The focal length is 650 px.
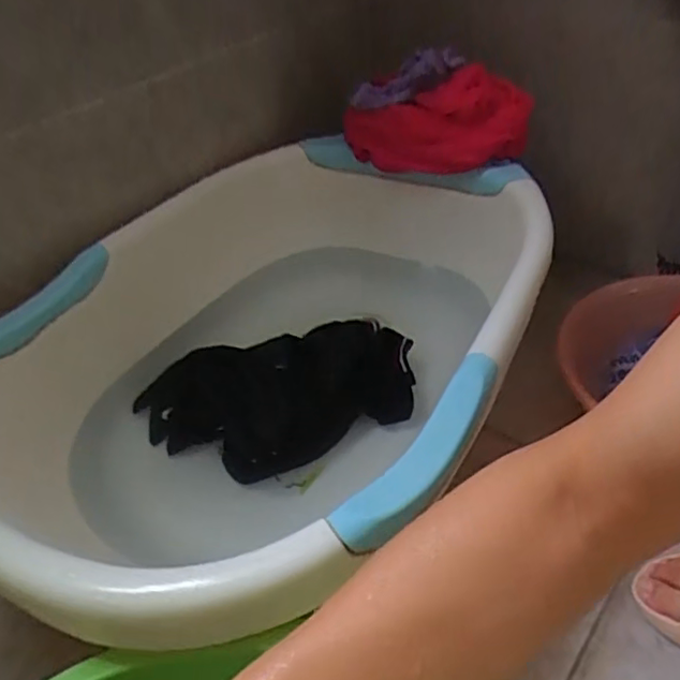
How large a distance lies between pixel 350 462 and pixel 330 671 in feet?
1.41

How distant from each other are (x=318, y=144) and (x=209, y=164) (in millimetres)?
270

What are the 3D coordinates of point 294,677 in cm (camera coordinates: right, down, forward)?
(-1.9, 14.1, 27.0)

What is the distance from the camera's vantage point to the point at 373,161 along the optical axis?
882 mm

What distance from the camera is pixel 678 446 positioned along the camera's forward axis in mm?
253

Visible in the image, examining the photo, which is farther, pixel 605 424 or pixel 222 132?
pixel 222 132

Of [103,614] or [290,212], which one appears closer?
[103,614]

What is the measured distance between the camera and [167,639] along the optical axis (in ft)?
1.34

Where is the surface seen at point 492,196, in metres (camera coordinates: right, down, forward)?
(0.193, -0.180, 0.813)

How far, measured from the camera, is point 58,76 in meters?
0.65

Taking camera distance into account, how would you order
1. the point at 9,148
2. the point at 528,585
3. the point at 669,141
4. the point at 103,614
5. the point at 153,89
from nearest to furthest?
the point at 528,585 < the point at 103,614 < the point at 9,148 < the point at 153,89 < the point at 669,141

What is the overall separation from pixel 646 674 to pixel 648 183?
2.215ft

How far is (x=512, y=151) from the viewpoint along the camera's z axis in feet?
2.77

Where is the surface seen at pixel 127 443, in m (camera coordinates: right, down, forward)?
(-0.235, 0.114, 0.712)

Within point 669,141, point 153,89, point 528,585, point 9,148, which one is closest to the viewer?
point 528,585

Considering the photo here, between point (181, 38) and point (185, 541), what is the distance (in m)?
0.55

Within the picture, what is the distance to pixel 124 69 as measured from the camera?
2.433ft

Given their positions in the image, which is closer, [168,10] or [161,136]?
[168,10]

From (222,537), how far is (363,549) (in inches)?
10.35

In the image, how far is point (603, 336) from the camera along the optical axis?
0.82 m

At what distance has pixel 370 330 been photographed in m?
0.81

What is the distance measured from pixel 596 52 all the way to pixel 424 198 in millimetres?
291

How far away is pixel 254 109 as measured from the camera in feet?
3.01
